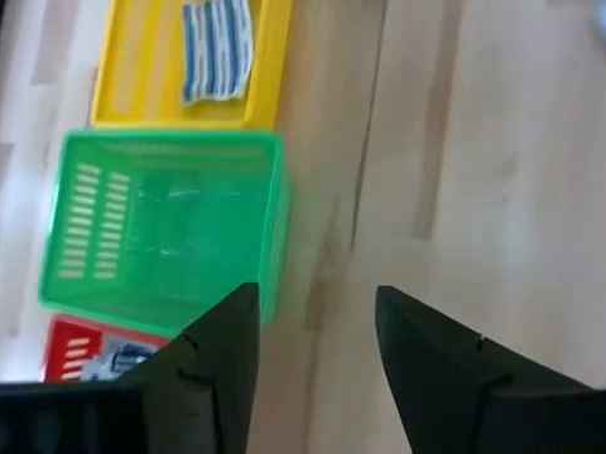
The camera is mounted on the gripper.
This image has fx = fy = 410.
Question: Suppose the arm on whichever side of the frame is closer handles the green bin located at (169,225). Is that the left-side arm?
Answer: yes

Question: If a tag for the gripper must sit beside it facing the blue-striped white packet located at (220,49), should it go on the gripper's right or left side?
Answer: left

